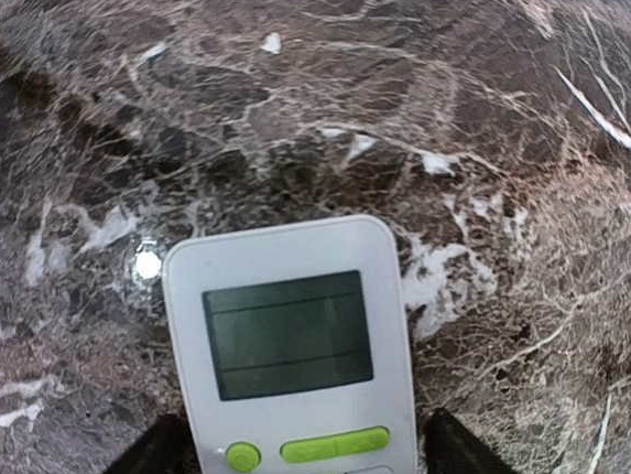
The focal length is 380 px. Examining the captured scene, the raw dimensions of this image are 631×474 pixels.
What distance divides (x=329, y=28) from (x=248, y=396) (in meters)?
0.106

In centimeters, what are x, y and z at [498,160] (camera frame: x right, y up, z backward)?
(5.7, 2.3, -10.7)

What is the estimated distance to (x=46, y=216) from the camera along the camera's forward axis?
95mm

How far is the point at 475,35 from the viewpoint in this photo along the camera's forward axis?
10.9 centimetres

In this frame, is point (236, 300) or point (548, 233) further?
point (548, 233)

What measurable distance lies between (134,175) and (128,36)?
1.90 inches

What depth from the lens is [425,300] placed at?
0.102 metres

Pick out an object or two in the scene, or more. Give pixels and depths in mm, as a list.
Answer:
- remote control (296, 353): 83 mm

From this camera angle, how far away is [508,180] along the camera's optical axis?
0.107m

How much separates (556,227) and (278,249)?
0.299 feet

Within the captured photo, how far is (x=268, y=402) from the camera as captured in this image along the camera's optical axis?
82 millimetres

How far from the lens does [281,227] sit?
0.085 metres

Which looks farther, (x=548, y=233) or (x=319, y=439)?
(x=548, y=233)

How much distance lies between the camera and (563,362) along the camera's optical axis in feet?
0.345

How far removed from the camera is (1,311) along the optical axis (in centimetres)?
9.1

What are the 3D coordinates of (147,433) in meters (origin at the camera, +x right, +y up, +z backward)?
(-0.040, -0.048, -0.077)
